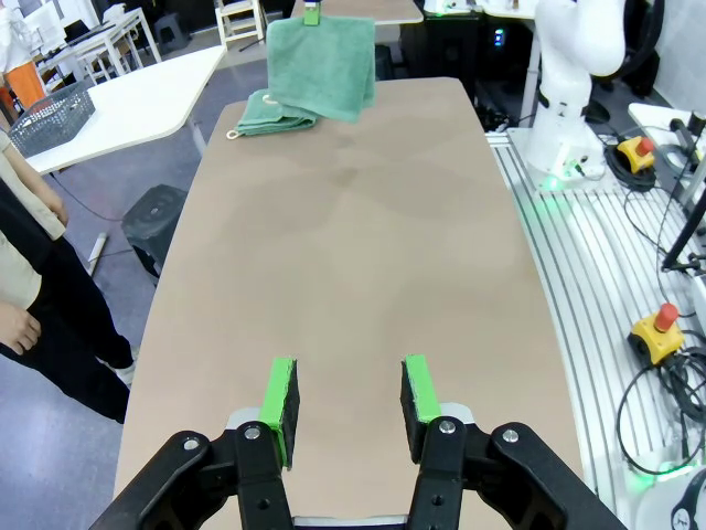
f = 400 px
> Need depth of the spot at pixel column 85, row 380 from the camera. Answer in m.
The camera is 0.885 m from the spot at pixel column 85, row 380.
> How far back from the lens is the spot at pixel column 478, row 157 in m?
Estimated at 0.694 m.
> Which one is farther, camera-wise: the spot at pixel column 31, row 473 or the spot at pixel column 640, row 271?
Looks like the spot at pixel column 31, row 473.
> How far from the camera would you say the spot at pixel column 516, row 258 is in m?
The depth is 0.554 m.
